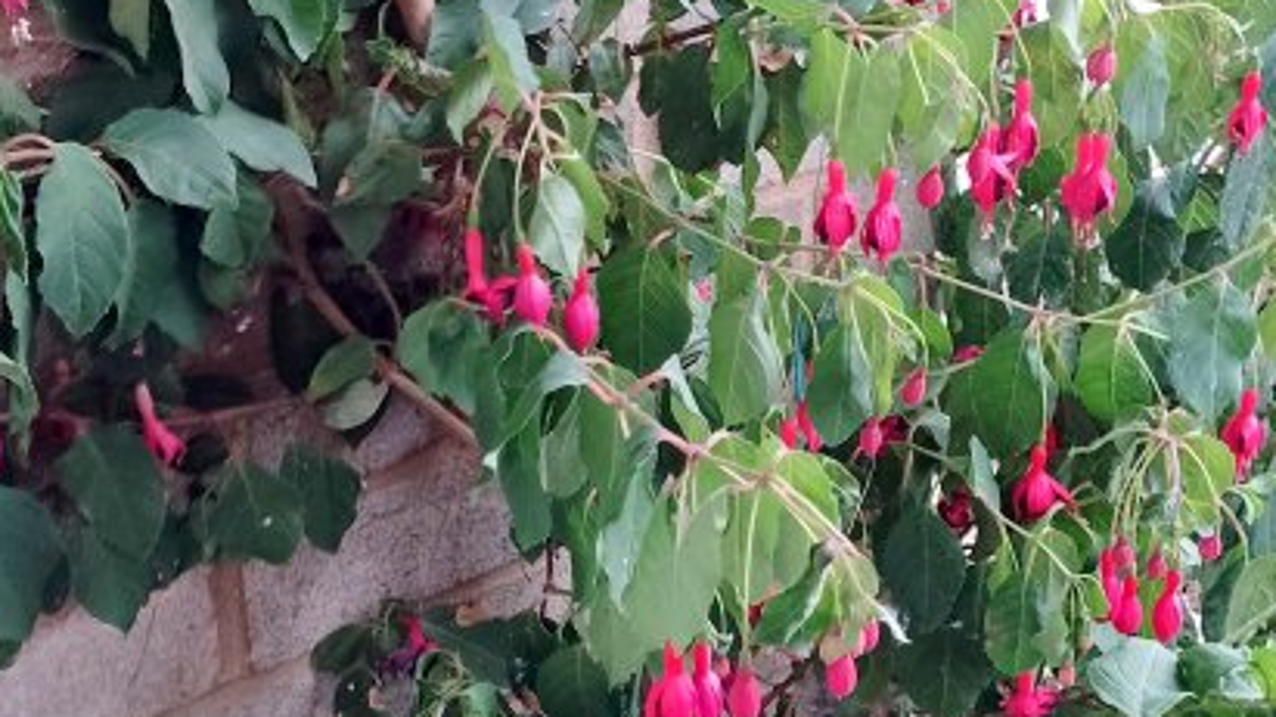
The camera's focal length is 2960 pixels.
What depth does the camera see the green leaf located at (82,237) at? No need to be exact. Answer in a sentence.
I'd say 79 cm.

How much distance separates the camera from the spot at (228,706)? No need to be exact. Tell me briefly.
Looks like 103 cm.

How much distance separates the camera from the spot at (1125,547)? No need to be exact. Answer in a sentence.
I'd estimate 90 cm.

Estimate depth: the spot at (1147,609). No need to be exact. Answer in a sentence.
The camera is 93 cm from the spot at (1147,609).

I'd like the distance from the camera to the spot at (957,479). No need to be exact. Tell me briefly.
About 95 cm.

